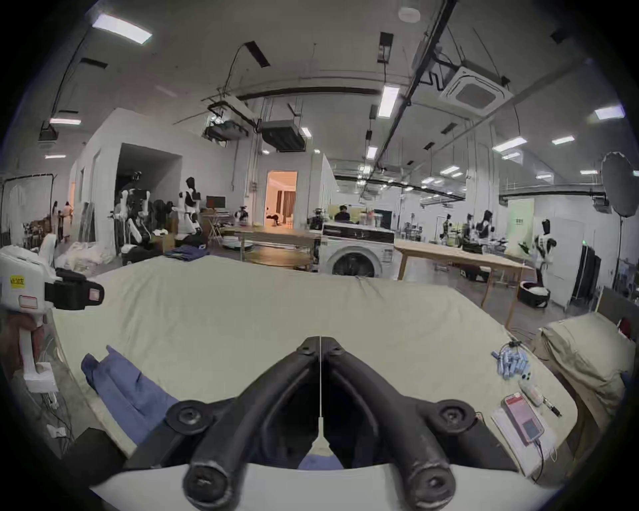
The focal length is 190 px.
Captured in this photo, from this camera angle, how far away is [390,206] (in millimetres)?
7464

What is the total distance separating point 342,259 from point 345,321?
940 millimetres

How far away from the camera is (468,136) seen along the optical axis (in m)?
4.420

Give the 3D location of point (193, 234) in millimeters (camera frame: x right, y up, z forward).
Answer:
(-2594, 439, 3323)

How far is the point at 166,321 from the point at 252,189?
6476mm

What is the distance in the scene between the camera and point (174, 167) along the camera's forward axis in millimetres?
3763

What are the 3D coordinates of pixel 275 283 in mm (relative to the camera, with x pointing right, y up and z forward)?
(-211, -133, 890)

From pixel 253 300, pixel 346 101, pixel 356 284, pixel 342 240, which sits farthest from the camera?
pixel 346 101

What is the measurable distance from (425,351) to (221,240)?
4730mm

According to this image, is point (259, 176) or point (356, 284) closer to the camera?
point (356, 284)

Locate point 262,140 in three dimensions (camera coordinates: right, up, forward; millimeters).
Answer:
(-2080, 4214, 5933)

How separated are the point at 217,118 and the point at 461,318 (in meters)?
6.633

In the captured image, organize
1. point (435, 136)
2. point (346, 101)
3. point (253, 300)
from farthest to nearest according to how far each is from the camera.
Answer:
1. point (435, 136)
2. point (346, 101)
3. point (253, 300)

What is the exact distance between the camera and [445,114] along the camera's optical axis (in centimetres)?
439.6

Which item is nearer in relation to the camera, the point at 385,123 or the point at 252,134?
the point at 252,134

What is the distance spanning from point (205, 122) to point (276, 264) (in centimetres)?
605.2

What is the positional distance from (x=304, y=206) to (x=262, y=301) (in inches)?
235.27

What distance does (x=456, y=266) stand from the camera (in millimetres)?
4276

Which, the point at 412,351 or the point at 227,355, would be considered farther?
the point at 412,351

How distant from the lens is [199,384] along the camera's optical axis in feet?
0.897

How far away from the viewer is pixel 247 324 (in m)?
0.524

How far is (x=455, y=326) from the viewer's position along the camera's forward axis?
567 mm

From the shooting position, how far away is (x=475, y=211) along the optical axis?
15.323 feet
